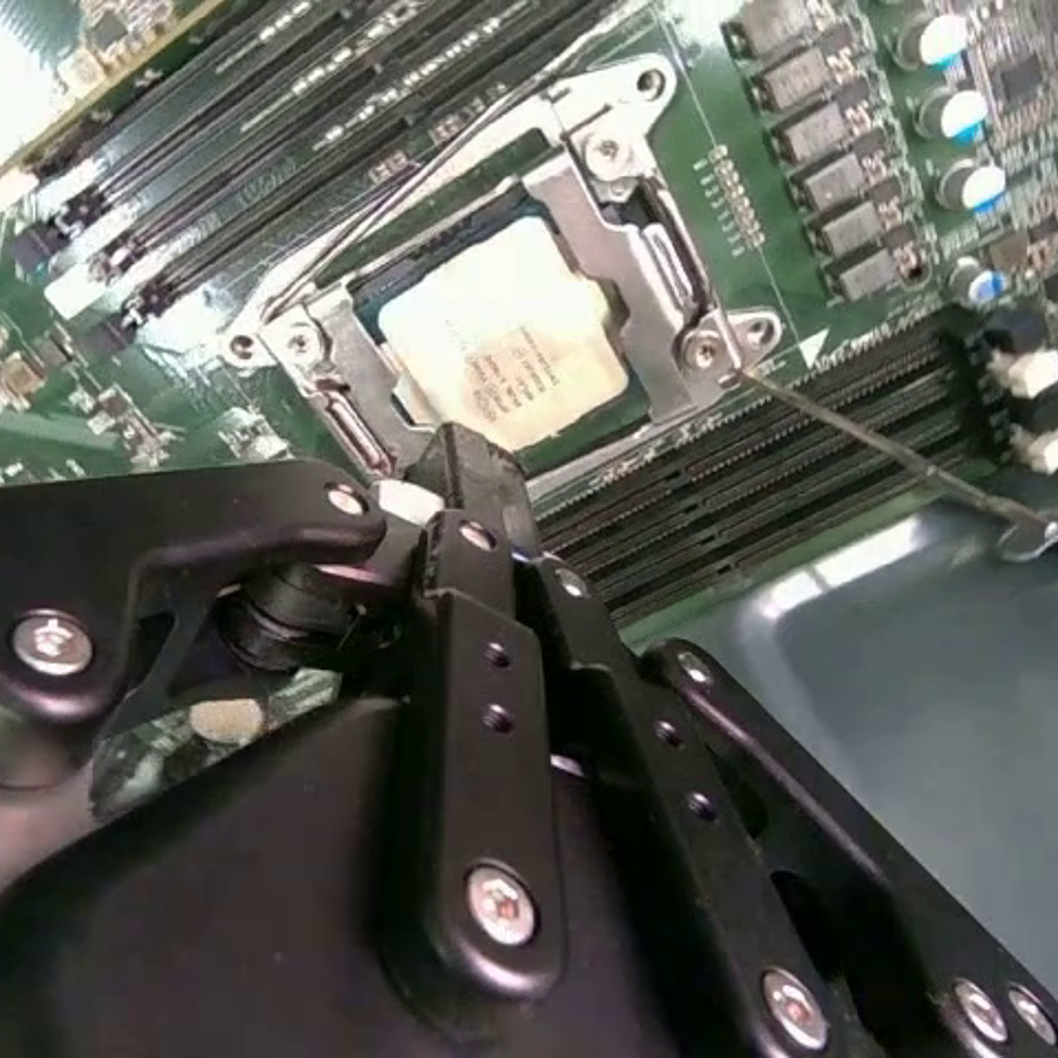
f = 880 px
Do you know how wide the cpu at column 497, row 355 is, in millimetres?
47mm

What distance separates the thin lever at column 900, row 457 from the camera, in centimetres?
19.9cm

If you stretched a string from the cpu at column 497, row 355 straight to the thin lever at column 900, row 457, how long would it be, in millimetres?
98mm

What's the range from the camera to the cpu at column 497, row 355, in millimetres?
181mm

